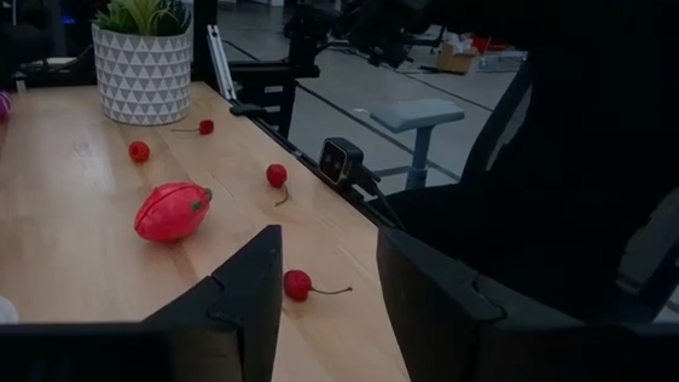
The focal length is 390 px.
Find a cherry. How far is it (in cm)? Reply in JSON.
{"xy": [299, 285], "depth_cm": 31.1}
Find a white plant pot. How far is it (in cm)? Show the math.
Pixel: (143, 62)
Edge pixels: (97, 74), (190, 78)
Span in the image = √((190 - 97)² + (78 - 74)²) = 93 px
Actual span ≈ 12.6 cm
Distance = focal length · actual span / span in the image = 390 · 12.6 / 93 = 52.8 cm
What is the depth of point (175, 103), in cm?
57.6
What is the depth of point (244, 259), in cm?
8.3
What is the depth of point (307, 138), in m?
2.624
